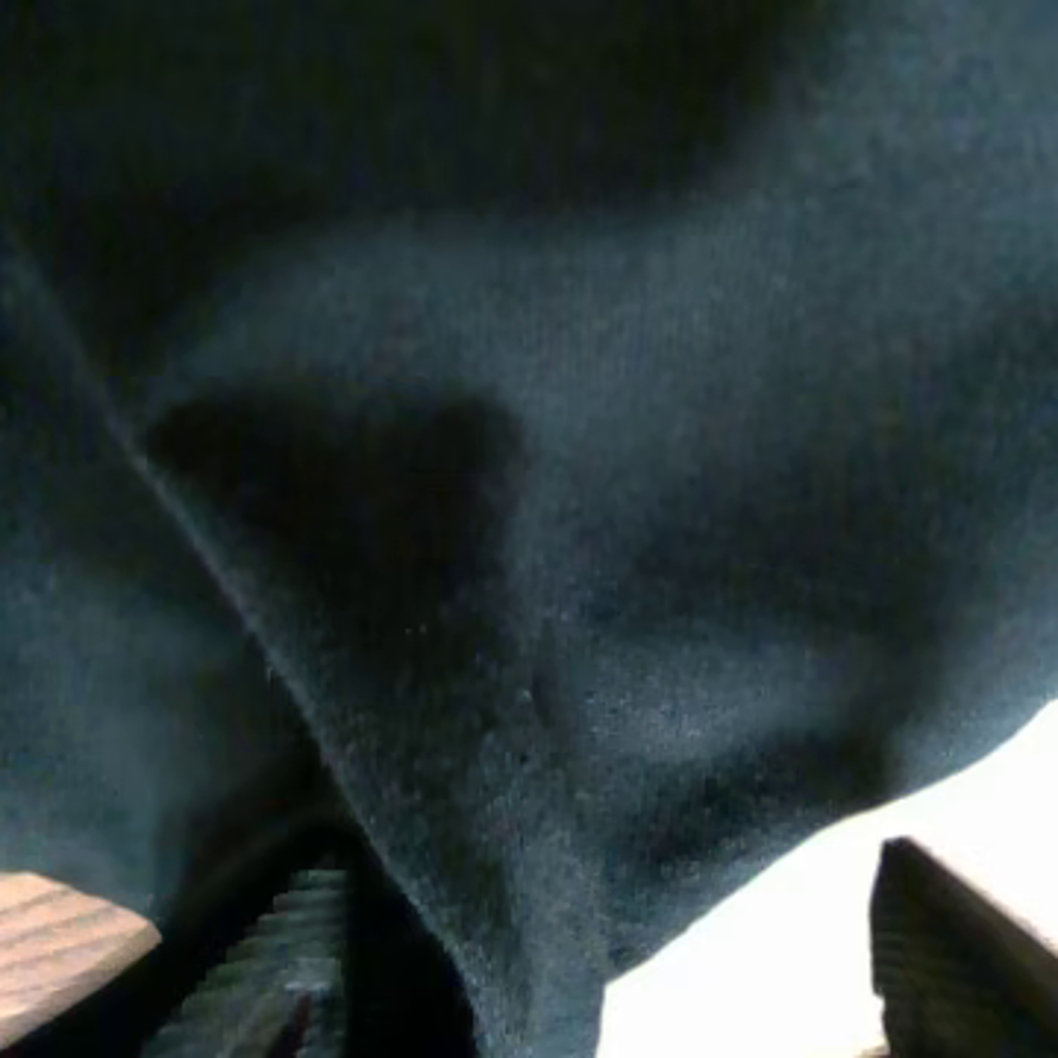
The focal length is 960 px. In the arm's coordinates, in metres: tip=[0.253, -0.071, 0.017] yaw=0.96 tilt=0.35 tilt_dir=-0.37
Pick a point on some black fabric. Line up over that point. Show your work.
Black fabric: at (489, 427)
Where the gripper would land: (594, 666)
Error right in the image ≈ -0.009 m
Error up in the image ≈ 0.039 m
Image right, in the arm's axes = (cos(yaw), sin(yaw)) = (cos(0.96), sin(0.96)) = (0.574, 0.819)
Image up, in the arm's axes = (-sin(yaw), cos(yaw)) = (-0.819, 0.574)
Move = error right × image right + error up × image up = -0.009 × (0.574, 0.819) + 0.039 × (-0.819, 0.574) = (-0.037, 0.015) m
New position = tip + move = (0.253, -0.071) + (-0.037, 0.015) = (0.216, -0.056) m
Length of the move = √((-0.037)² + 0.015²) = 0.040 m
Lined up already (within 0.02 m)? 0.040 ≥ 0.02, so no
